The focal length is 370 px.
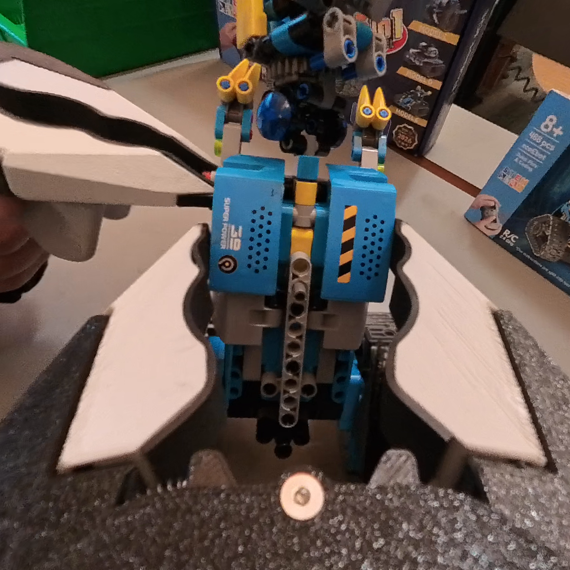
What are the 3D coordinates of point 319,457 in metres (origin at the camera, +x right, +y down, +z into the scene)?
(0.021, 0.099, 0.219)

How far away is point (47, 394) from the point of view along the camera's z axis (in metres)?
0.07

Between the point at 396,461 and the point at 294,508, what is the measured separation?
0.058 feet

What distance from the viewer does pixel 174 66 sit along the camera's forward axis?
490 millimetres

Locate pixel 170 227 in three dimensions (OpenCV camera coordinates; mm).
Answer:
(-96, -50, 317)

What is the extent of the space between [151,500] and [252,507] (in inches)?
0.56

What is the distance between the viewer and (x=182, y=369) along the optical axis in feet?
0.26

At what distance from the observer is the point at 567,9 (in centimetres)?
25.8

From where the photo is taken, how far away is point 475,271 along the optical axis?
315mm

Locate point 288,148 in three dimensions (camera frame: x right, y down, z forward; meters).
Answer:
(0.002, -0.050, 0.130)

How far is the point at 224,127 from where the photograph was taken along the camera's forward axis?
0.15 metres

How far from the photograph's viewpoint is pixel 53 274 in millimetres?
280

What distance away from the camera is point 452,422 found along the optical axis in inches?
2.56

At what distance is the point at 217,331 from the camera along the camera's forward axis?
0.492 ft
